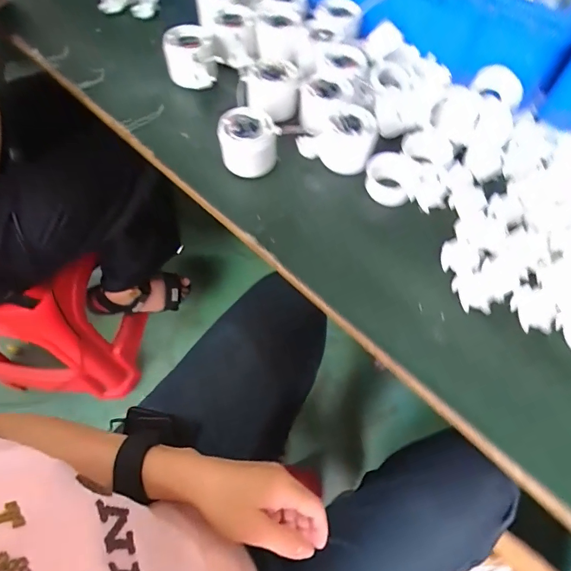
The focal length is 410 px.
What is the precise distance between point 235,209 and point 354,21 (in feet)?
1.02

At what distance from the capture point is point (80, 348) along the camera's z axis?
2.934 feet

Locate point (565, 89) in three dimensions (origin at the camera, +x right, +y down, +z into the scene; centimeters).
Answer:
(32.7, -23.0, 47.9)

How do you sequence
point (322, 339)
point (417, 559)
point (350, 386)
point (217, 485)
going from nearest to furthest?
point (217, 485)
point (417, 559)
point (322, 339)
point (350, 386)

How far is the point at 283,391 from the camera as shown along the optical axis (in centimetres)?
63.6

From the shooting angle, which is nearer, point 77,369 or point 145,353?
point 77,369

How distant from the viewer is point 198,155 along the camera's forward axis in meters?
0.49

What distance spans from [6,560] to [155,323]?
0.98 meters

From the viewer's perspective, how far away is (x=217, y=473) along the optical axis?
1.129 ft

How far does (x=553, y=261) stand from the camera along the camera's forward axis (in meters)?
0.40

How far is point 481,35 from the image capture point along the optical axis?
486 millimetres

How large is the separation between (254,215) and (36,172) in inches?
19.34

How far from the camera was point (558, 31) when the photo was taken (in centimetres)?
44.5

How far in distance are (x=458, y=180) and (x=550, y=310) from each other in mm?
169

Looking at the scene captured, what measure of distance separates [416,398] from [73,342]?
807mm

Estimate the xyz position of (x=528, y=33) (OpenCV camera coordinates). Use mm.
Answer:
(274, -284, 461)

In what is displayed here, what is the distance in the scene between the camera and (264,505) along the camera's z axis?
1.104 ft

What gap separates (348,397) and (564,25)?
2.842 ft

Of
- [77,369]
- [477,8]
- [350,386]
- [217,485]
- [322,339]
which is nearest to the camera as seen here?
[217,485]

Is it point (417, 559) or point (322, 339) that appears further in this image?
point (322, 339)

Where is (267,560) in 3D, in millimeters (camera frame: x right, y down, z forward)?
(-17, 261, 389)

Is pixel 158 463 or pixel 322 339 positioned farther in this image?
pixel 322 339

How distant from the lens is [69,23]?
0.65 m
